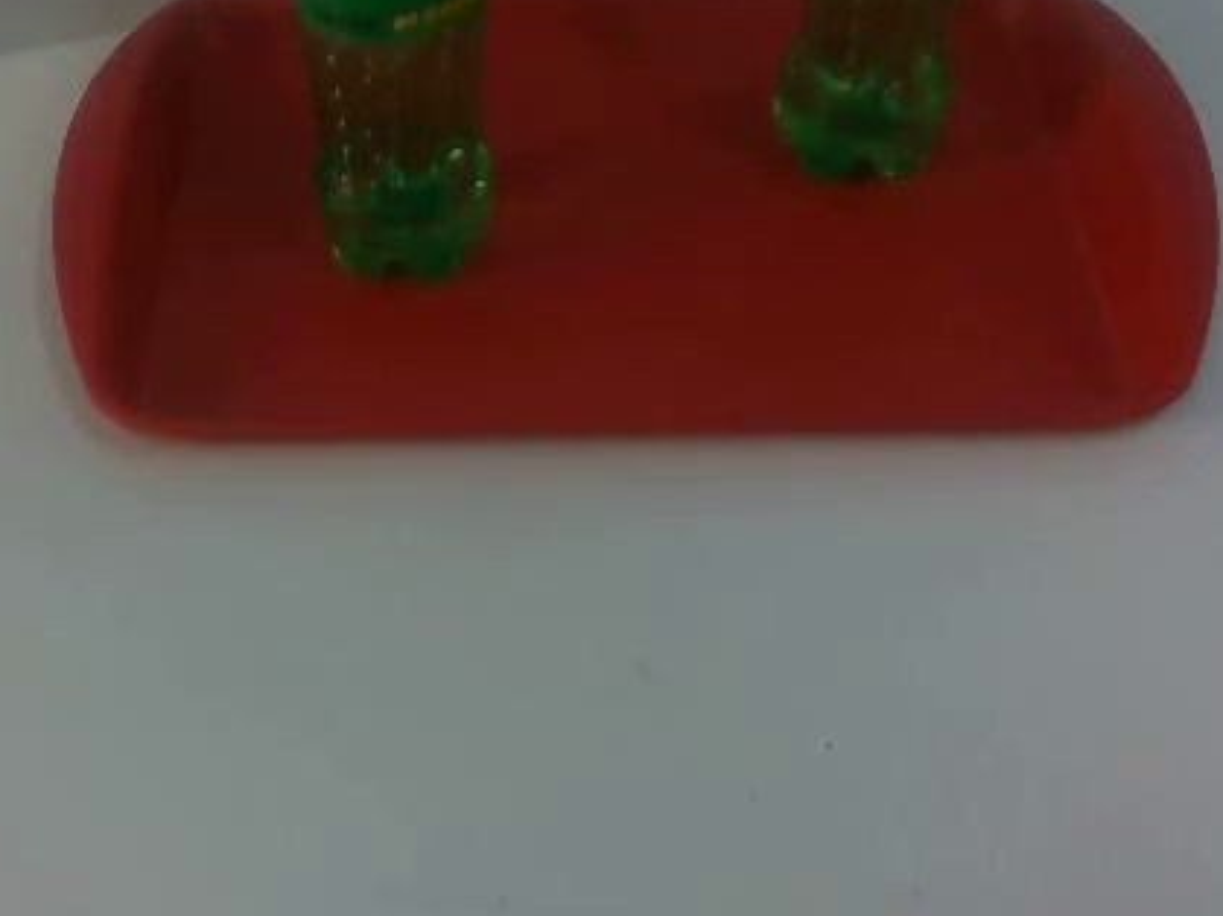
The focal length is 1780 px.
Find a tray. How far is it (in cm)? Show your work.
Pixel: (664, 316)
Endpoints: (53, 212), (1215, 196)
Apparent span = √((1215 - 53)² + (212 - 196)²) = 1162 px
Actual span ≈ 38.1 cm
Depth = focal length · actual span / apparent span = 1780 · 38.1 / 1162 = 58.4 cm
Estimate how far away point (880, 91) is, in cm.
61.3
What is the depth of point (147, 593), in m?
0.535
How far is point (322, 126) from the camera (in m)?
0.587
